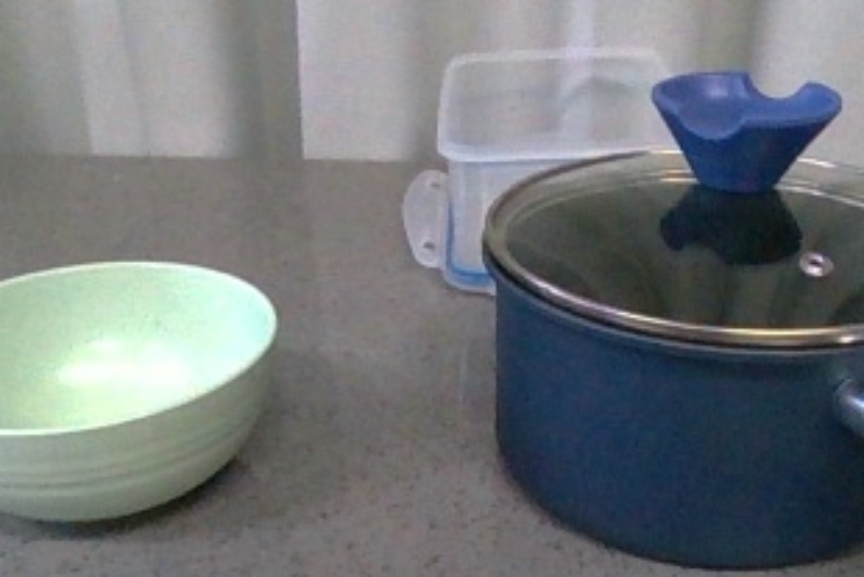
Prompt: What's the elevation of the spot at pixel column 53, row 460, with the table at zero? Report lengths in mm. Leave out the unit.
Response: 45

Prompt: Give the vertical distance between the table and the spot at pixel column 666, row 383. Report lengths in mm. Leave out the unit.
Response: 71

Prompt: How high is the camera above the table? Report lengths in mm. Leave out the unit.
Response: 226

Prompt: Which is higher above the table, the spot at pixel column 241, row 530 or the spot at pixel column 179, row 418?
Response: spot at pixel column 179, row 418

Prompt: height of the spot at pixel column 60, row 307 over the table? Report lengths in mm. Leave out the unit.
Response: 45

